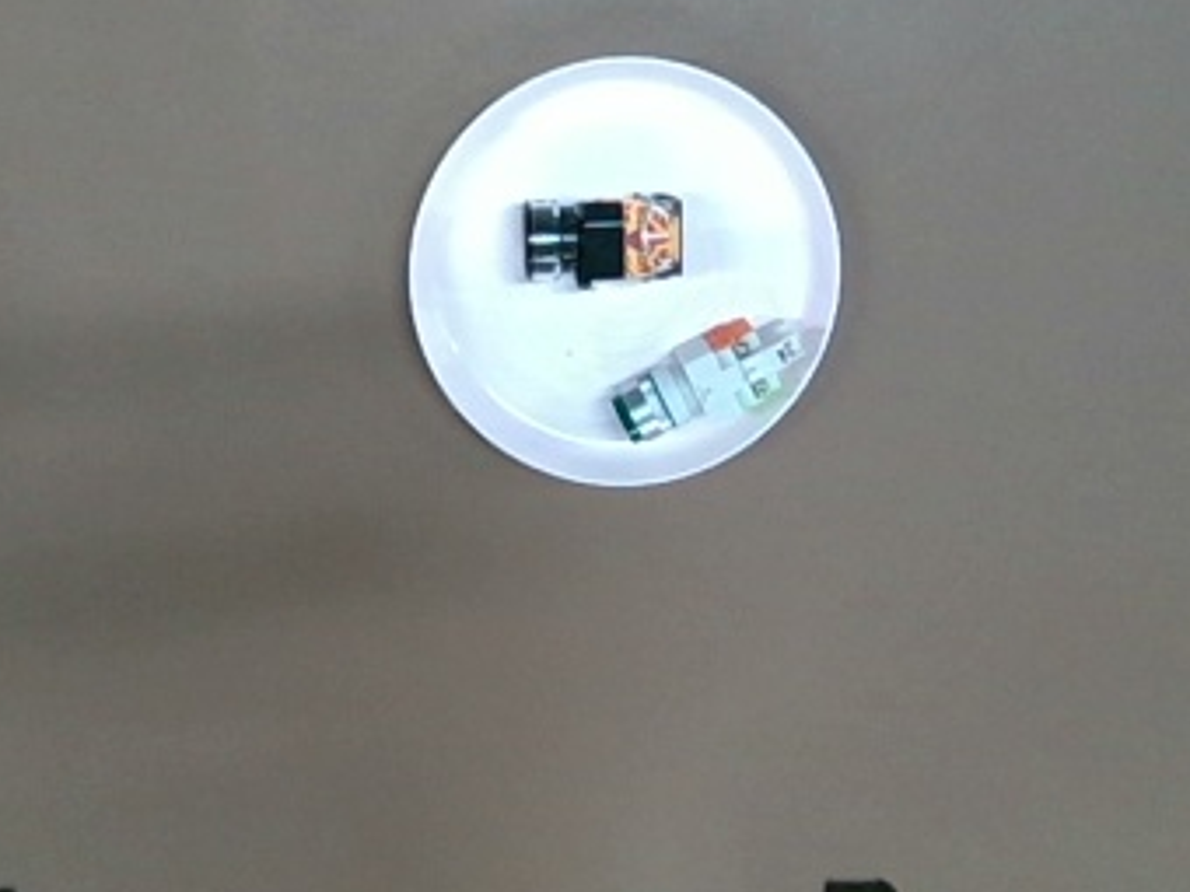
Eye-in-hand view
How wide does the white plate at <530, 358> measure? Use centimetres.
That'd be about 18.5 centimeters.
At what distance from the camera does the white plate at <530, 358> appear? Use centimetres.
60.5 centimeters.
